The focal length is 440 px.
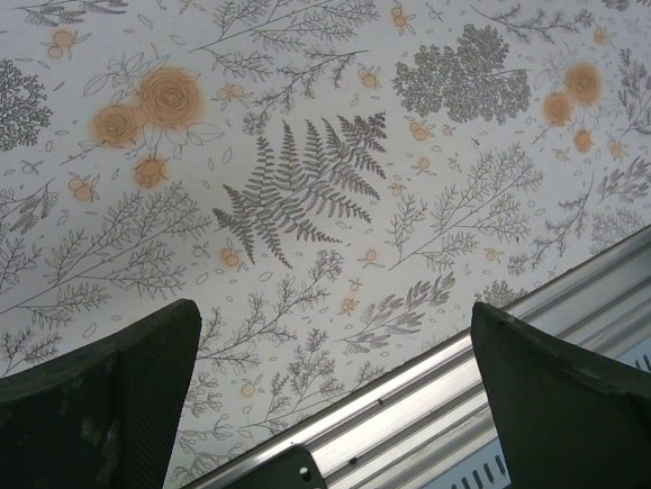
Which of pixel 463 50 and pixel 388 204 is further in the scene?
pixel 463 50

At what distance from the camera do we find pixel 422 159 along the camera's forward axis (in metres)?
0.36

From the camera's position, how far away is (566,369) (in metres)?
0.09

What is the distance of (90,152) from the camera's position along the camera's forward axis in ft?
0.99

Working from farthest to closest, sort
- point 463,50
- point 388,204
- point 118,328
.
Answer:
point 463,50
point 388,204
point 118,328

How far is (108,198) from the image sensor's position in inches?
11.92

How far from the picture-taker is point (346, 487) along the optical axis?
32.7cm

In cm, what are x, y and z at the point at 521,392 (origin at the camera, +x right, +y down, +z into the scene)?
(4.7, 3.6, 10.4)

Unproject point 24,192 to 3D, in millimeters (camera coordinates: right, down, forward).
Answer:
(-199, -34, 291)

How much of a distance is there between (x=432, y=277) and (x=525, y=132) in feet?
0.52

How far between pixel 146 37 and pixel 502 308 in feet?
1.15

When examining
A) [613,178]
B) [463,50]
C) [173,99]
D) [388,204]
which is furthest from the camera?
[613,178]

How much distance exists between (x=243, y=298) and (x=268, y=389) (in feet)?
0.23

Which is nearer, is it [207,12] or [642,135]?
[207,12]

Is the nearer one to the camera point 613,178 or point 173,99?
point 173,99

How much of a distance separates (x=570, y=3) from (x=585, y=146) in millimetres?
136

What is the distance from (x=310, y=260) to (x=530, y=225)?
19.8 cm

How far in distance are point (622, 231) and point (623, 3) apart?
0.22 meters

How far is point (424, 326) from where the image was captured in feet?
1.15

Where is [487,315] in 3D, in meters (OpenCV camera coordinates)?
(0.048, 0.021, 0.129)

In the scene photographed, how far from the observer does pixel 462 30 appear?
381 mm

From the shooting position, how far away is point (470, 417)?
0.35 m

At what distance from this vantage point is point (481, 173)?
0.38 m
